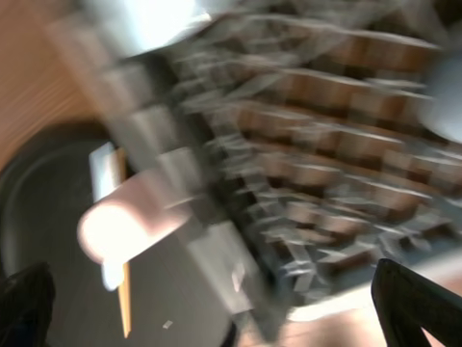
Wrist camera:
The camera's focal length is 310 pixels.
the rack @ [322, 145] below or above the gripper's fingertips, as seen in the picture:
above
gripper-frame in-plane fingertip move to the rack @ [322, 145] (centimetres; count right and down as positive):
[+9.9, +2.5]
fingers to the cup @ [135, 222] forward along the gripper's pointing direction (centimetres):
15.2
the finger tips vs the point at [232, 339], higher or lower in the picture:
higher
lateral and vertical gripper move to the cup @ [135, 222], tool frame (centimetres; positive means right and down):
[-6.8, +7.8]
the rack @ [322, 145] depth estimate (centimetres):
28.5
